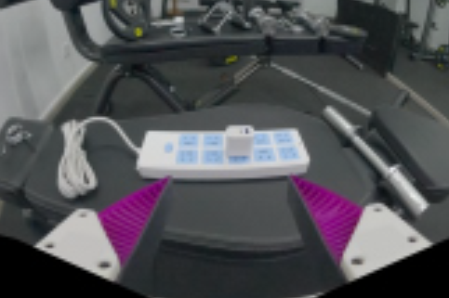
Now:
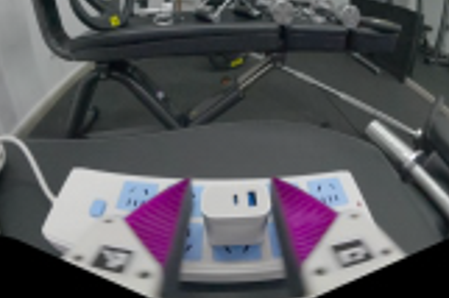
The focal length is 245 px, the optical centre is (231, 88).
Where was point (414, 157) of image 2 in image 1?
[354, 130]
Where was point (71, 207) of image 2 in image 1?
[152, 149]
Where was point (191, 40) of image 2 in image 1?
[199, 48]
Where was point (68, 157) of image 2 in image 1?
[135, 128]
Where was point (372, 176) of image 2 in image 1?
[315, 136]
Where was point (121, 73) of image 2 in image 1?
[141, 72]
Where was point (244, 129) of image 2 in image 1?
[240, 108]
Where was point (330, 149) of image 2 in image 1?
[290, 120]
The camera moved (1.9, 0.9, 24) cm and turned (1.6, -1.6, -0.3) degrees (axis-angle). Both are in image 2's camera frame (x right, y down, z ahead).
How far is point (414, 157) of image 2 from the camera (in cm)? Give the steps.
Match in image 1: (354, 130)
Lens distortion: too large to triangulate
Estimated depth: about 31.4 cm
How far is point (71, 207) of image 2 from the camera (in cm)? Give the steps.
Match in image 1: (152, 149)
Lens distortion: too large to triangulate
Estimated depth: about 16.7 cm
